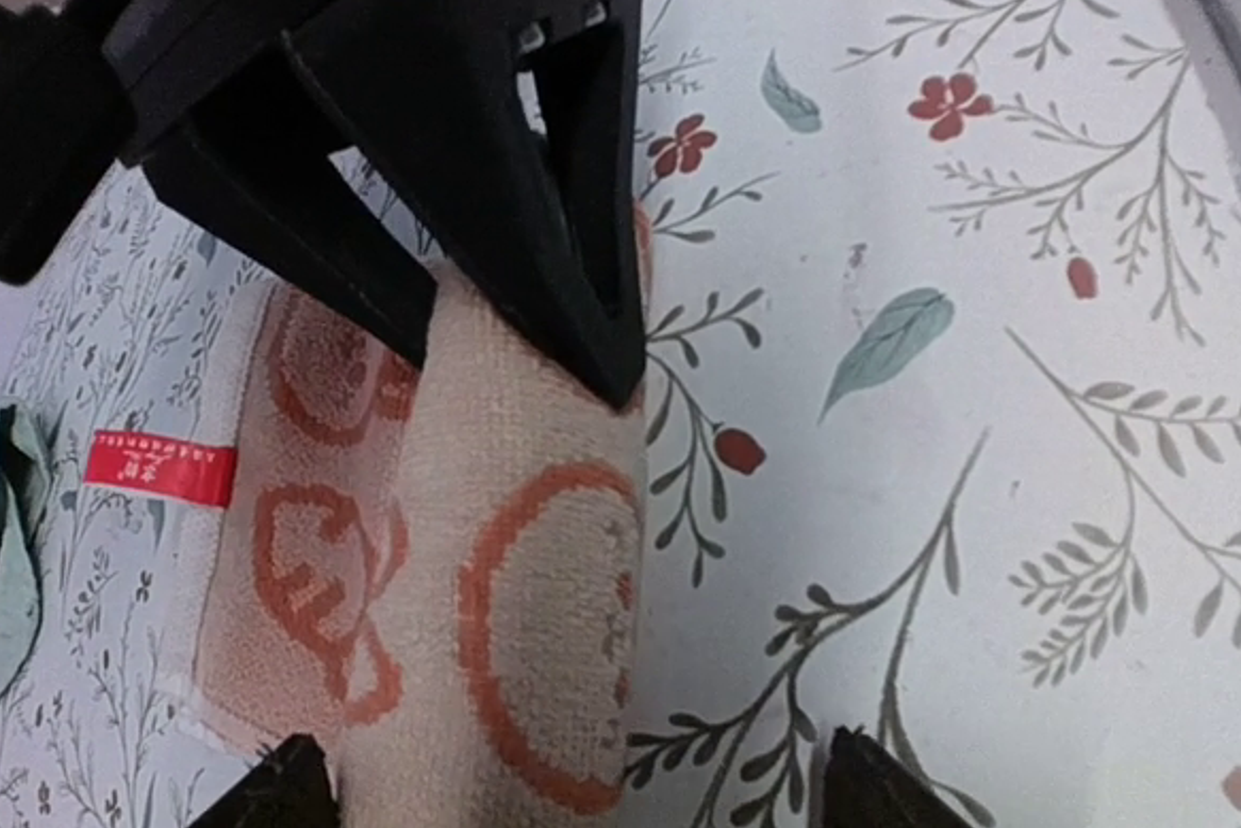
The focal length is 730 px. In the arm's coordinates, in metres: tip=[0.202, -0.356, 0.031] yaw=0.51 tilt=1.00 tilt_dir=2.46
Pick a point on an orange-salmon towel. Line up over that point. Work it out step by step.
Orange-salmon towel: pixel (518, 611)
Where the gripper would land: (577, 775)
Error right in the picture ≈ -0.002 m
Error up in the picture ≈ 0.022 m
Picture right, in the arm's axes = (cos(yaw), sin(yaw)) = (cos(0.51), sin(0.51)) = (0.873, 0.488)
Picture up, in the arm's axes = (-sin(yaw), cos(yaw)) = (-0.488, 0.873)
Move = error right * picture right + error up * picture up = -0.002 * (0.873, 0.488) + 0.022 * (-0.488, 0.873) = (-0.012, 0.018) m
Target = tip + move = (0.202, -0.356) + (-0.012, 0.018) = (0.190, -0.338) m
Length of the move = sqrt((-0.012)^2 + 0.018^2) = 0.022 m
Lined up before moving (within 0.02 m)? 0.022 >= 0.02, so no
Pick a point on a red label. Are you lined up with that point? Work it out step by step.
Red label: pixel (160, 467)
Where the gripper would land: (577, 775)
Error right in the picture ≈ -0.124 m
Error up in the picture ≈ 0.067 m
Picture right, in the arm's axes = (cos(yaw), sin(yaw)) = (cos(0.51), sin(0.51)) = (0.873, 0.488)
Picture up, in the arm's axes = (-sin(yaw), cos(yaw)) = (-0.488, 0.873)
Move = error right * picture right + error up * picture up = -0.124 * (0.873, 0.488) + 0.067 * (-0.488, 0.873) = (-0.141, -0.002) m
Target = tip + move = (0.202, -0.356) + (-0.141, -0.002) = (0.061, -0.358) m
Length of the move = sqrt((-0.141)^2 + (-0.002)^2) = 0.141 m
Lined up (within 0.02 m)? 0.141 >= 0.02, so no
